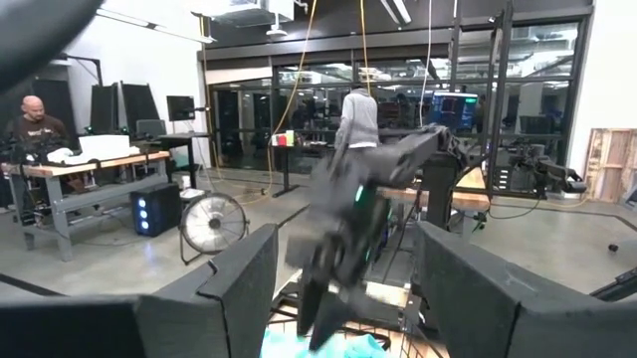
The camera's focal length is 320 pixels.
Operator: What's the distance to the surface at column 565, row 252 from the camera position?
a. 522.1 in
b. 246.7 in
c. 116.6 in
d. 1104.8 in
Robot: c. 116.6 in
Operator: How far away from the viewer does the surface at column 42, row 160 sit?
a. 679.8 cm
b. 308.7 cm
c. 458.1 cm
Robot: b. 308.7 cm
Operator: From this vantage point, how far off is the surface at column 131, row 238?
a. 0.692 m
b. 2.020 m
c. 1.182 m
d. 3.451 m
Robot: d. 3.451 m
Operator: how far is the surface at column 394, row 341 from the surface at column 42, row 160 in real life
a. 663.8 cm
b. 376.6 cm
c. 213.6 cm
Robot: b. 376.6 cm
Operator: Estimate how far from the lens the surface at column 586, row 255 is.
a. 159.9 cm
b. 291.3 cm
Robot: b. 291.3 cm
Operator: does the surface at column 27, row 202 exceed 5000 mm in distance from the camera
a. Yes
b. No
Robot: b. No
